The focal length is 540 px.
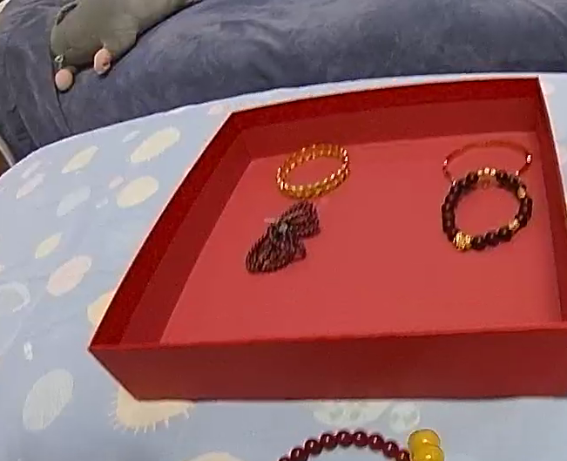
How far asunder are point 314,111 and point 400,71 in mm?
539

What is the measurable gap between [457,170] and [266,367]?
20.5 centimetres

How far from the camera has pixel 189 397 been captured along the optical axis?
0.280 m

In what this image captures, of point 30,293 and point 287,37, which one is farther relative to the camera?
point 287,37

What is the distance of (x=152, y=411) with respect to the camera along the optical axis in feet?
0.950

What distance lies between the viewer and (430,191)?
1.157 feet

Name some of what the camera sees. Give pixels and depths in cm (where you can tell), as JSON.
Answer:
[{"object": "thin red bangle", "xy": [487, 156]}, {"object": "orange bracelet", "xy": [313, 167]}, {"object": "red tray", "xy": [343, 366], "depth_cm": 22.7}, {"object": "dark chain", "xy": [282, 246]}]

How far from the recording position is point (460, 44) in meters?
0.842

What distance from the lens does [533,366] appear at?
197 mm

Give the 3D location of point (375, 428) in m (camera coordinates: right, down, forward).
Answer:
(0.041, 0.090, 0.231)

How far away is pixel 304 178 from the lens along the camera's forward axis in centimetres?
41.5

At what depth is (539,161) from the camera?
34.4 cm

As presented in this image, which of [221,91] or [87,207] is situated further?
[221,91]

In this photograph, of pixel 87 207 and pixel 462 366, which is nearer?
pixel 462 366

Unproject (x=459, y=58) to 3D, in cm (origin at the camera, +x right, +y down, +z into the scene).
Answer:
(27.3, -30.0, 85.1)

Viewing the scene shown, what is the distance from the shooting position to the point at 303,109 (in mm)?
423

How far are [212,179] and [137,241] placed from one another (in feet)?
0.277

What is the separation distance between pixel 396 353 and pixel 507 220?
0.141 meters
